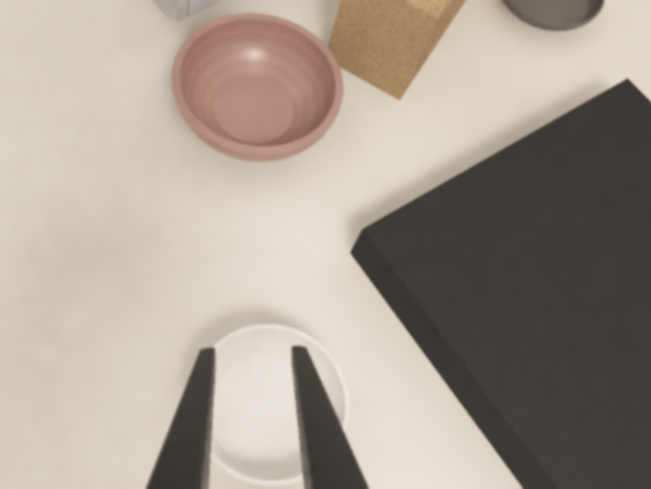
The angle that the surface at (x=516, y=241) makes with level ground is 0 deg.
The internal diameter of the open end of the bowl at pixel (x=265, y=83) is 91 mm.
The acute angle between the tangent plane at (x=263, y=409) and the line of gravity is 90 deg.
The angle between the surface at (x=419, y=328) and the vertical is 0 deg.
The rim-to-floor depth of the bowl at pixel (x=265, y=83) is 28 mm.
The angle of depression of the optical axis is 63 deg.
